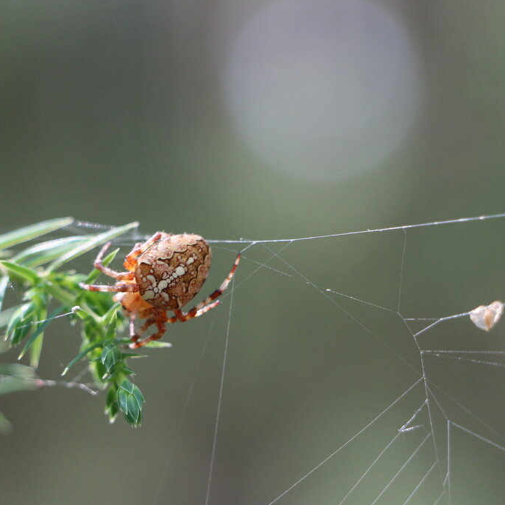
What's nearer the camera in this picture, the green leaf near (18, 236) or the spider near (161, 281)? Reply in plain English. -> Comparing how far the green leaf near (18, 236) and the spider near (161, 281) are from the camera, the nearer is the green leaf.
Does the spot at pixel (157, 293) sit beyond the 50 mm mark from the camera? -> Yes
Say how far the green leaf near (18, 236) is from the spider near (161, 281). In mm, please. No need to be exact. Reply in plain English. -> The vector from the green leaf near (18, 236) to the spider near (161, 281) has a length of 33 mm.
